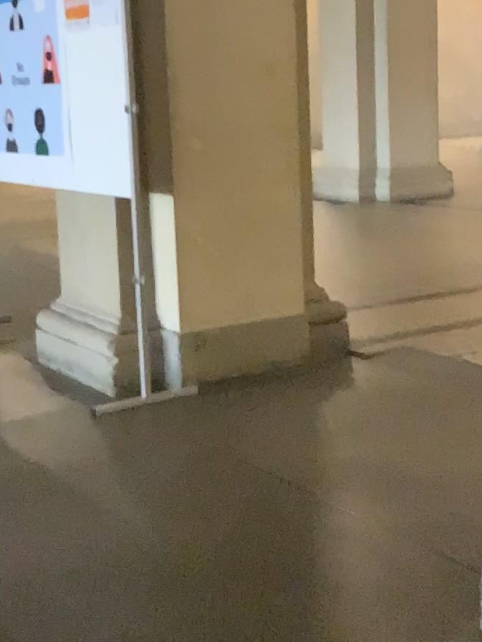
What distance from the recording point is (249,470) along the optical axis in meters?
3.51

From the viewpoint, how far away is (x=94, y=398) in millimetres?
4362

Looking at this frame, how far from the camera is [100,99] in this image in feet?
14.0

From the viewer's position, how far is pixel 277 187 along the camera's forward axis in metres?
4.46

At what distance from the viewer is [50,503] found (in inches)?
129

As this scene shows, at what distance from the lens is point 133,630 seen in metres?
2.52

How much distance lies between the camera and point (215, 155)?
4280 mm

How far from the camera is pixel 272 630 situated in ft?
8.21

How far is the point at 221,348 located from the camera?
14.5 feet

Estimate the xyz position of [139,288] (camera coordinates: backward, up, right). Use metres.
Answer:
(-4.21, 0.12, -0.36)

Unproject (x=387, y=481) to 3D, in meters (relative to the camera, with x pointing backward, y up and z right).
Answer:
(-3.37, -0.45, 0.41)

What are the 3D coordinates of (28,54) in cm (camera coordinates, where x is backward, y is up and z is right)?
(-481, 110, -88)
